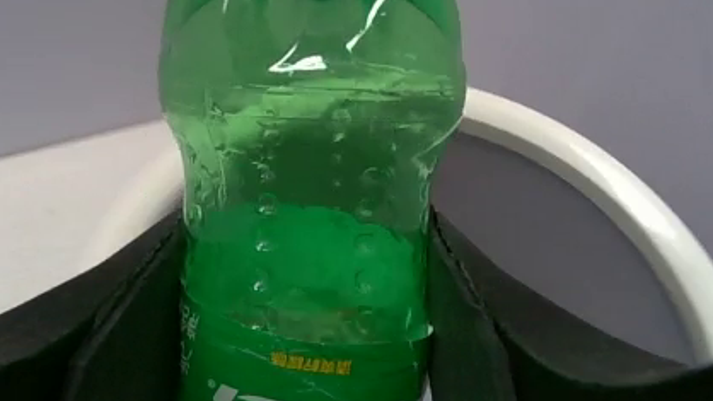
[INFO] the green bottle depth value (cm): 10
